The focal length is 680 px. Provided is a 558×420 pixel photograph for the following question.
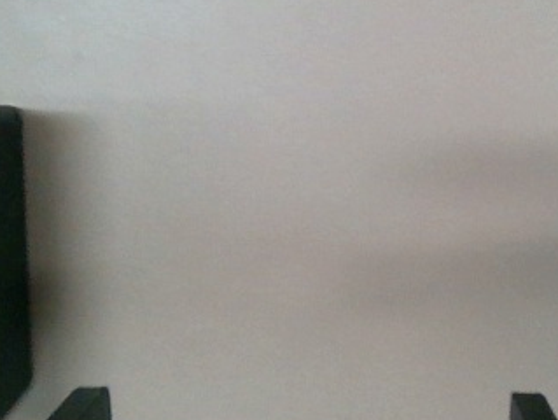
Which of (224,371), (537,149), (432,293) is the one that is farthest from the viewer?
(224,371)

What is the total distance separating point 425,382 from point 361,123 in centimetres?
19.8

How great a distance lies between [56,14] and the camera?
48.6 cm

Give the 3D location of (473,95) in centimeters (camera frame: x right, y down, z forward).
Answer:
(13.3, -7.9, 44.9)

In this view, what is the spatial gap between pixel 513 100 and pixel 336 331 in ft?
0.69

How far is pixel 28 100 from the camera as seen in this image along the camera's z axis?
50.3cm

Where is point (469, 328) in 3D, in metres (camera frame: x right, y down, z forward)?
(0.139, 0.086, 0.486)

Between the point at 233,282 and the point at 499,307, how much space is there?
19.4 cm

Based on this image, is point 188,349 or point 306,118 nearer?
point 306,118

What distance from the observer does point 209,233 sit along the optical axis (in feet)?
1.65

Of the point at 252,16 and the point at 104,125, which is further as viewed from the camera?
the point at 104,125

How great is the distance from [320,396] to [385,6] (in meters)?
0.29

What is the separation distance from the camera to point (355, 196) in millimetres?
479

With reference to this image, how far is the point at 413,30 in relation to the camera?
1.463 ft

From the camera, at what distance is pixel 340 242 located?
0.49 meters

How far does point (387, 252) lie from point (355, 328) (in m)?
0.06

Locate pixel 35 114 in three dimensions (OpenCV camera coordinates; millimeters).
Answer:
(-172, -69, 505)

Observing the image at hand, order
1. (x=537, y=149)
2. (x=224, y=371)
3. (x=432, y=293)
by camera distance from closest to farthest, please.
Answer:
(x=537, y=149)
(x=432, y=293)
(x=224, y=371)

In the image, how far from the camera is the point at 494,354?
1.599ft

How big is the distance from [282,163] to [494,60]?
16.3cm

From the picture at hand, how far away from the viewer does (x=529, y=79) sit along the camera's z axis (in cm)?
44.0

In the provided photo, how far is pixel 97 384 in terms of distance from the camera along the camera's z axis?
0.55 metres
